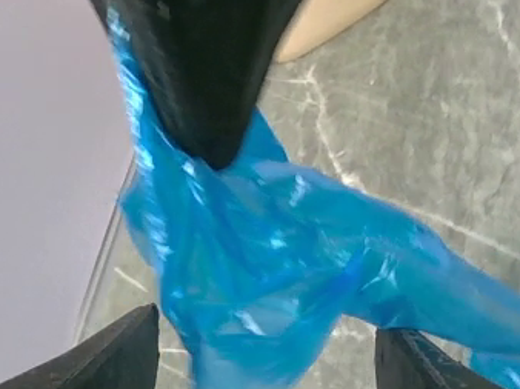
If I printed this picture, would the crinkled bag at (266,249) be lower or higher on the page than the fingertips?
higher
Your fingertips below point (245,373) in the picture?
no
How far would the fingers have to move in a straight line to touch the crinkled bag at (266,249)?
2.5 cm
